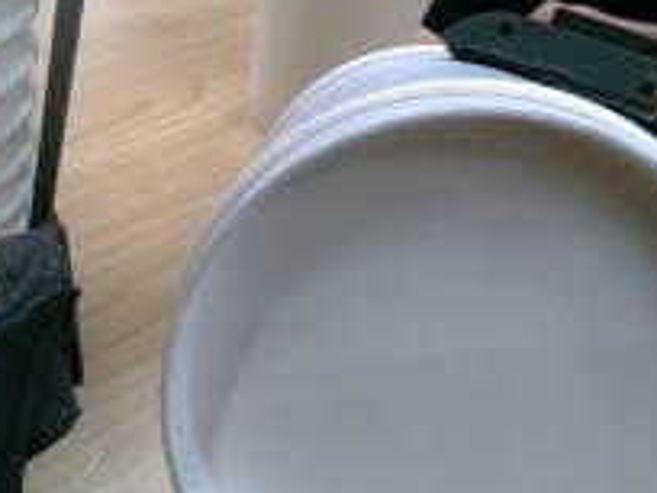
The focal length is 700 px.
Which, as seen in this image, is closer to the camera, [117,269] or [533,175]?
[533,175]

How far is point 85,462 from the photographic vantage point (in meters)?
0.20

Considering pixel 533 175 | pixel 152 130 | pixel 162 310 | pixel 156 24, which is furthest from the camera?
pixel 156 24

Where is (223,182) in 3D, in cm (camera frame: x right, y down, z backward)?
(-4.6, -2.8, -30.7)

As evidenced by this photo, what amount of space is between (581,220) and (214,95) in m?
0.31

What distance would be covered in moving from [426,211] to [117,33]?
1.142 feet

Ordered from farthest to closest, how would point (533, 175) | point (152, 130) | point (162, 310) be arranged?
point (152, 130)
point (162, 310)
point (533, 175)

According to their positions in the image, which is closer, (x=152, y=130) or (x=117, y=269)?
(x=117, y=269)

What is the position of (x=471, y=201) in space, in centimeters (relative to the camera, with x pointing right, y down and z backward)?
(1.5, -0.5, -7.2)

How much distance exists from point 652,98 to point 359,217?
7.9cm

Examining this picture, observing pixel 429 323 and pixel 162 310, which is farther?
pixel 162 310

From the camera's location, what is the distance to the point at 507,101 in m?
0.07

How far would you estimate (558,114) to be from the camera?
0.07 m

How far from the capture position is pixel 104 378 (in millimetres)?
216

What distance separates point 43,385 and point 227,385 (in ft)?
0.08

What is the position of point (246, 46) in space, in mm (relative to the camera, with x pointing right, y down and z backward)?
(-48, -116, -408)

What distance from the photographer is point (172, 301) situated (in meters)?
0.25

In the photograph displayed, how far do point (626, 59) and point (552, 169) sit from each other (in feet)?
0.23

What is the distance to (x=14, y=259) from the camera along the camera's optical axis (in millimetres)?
83

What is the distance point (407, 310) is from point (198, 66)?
328 millimetres

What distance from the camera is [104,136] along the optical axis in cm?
30.7

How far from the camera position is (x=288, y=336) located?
0.08 m

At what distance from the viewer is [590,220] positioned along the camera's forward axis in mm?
72
